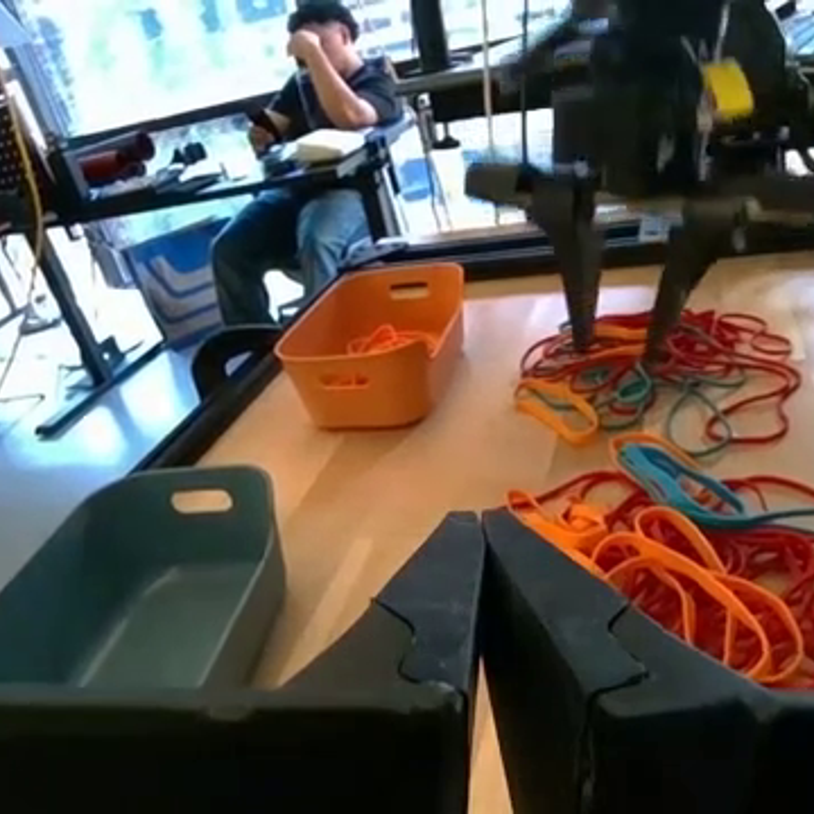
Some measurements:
<question>From which side should air be blown at the yellow tag near (722, 75) to move it away from the photo's middle, left or right? Answer in JSON.</question>
<answer>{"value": "left"}</answer>
<question>Which way, right or left, is the correct direction to pan the camera to centre the yellow tag near (722, 75)? Answer in JSON.</question>
<answer>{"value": "right"}</answer>
